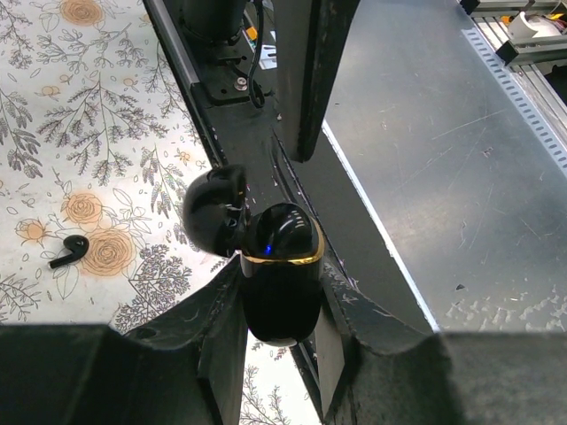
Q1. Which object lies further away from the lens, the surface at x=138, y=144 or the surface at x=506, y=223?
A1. Probably the surface at x=506, y=223.

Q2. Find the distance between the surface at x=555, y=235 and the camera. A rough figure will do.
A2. 47 centimetres, roughly.

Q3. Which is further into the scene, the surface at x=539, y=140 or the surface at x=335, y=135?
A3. The surface at x=539, y=140 is the more distant one.

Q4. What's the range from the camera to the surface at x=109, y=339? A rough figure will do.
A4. 4 centimetres or so.

